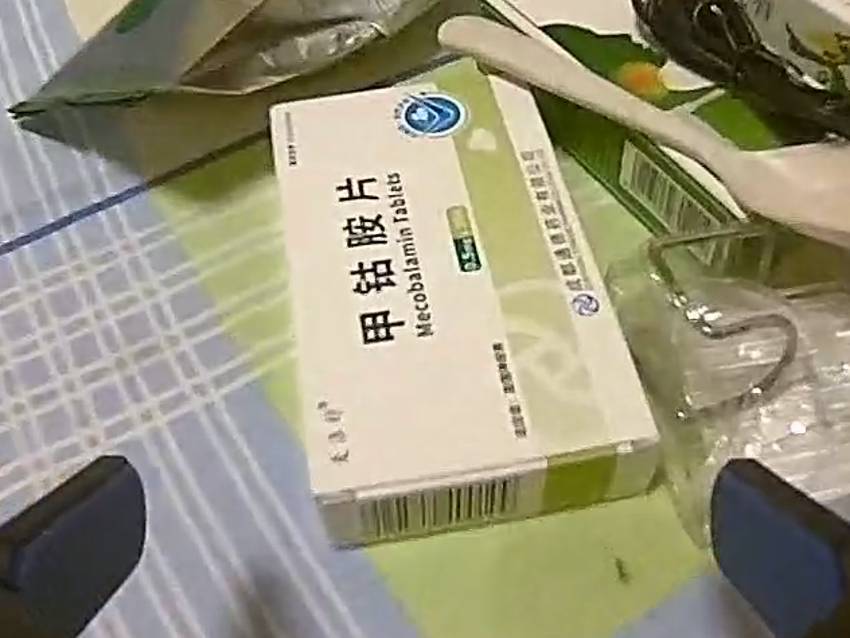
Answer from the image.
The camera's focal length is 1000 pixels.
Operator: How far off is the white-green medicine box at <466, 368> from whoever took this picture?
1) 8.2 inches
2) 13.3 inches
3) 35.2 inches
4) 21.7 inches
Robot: 1)
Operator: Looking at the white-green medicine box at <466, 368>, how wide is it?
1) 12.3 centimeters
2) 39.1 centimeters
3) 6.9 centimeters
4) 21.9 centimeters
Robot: 3)
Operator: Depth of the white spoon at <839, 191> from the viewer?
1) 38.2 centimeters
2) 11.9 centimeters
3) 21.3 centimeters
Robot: 3)
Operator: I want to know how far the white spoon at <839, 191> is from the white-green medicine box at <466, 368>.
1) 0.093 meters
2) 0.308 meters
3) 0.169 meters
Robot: 1)
